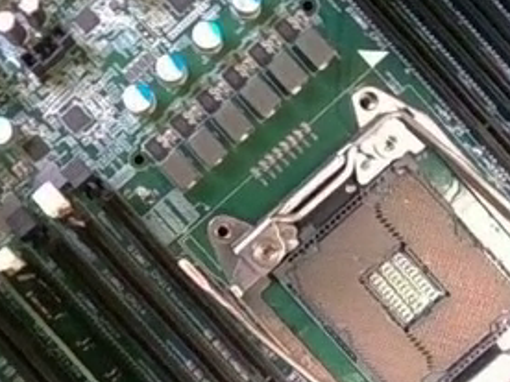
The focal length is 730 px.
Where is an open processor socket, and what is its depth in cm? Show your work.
Pixel: (409, 286)
Edge pixels: (341, 352), (495, 190)
Apparent size = sqrt((495 - 341)^2 + (352 - 190)^2) = 224 px
True size: about 6.5 cm
Distance from the camera = focal length * true size / apparent size = 730 * 6.5 / 224 = 21.2 cm
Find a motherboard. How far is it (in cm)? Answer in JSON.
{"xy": [132, 63], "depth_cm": 21.5}
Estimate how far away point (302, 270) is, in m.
0.213
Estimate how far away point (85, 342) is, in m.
0.206
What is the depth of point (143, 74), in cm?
21.5
